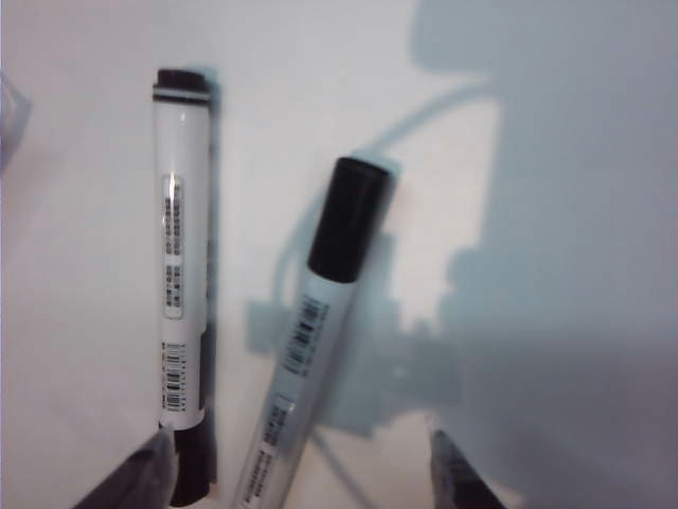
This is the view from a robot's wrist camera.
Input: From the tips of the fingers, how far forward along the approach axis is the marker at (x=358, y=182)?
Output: Approx. 4.8 centimetres.
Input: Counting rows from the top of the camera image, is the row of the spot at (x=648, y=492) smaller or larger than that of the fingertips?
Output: Larger.
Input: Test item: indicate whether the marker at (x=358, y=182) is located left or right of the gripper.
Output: Right!
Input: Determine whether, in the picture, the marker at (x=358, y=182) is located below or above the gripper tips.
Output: Above.
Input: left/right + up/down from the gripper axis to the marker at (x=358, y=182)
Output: Right: 1.1 centimetres; up: 3.4 centimetres.
